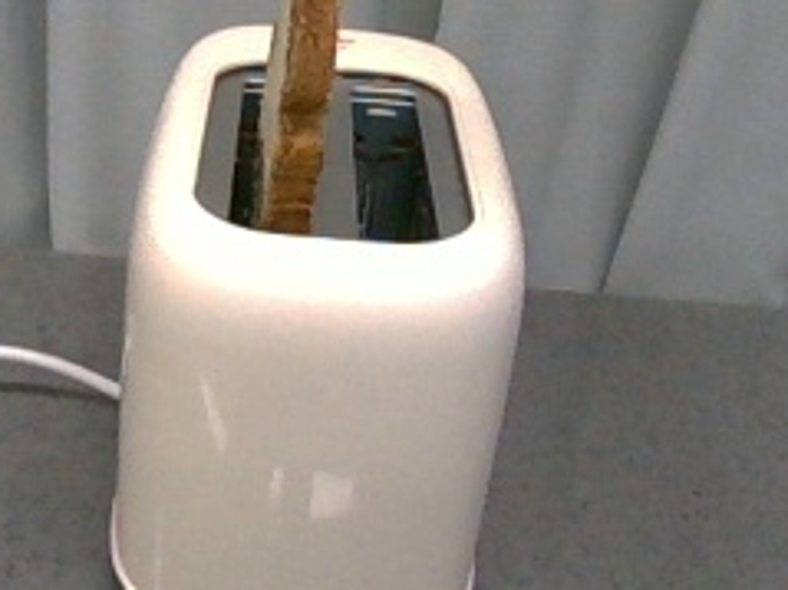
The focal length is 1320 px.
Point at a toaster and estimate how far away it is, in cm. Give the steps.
Location: (321, 367)
Opposite edges: (125, 323), (509, 362)
Size in the image = √((509 − 125)² + (362 − 323)²) = 386 px
Real size ≈ 12.3 cm
Depth = focal length × real size ÷ size in the image = 1320 × 12.3 ÷ 386 = 42.1 cm
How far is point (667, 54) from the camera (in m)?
0.657
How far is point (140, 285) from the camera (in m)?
0.423
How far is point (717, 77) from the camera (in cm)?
64.2
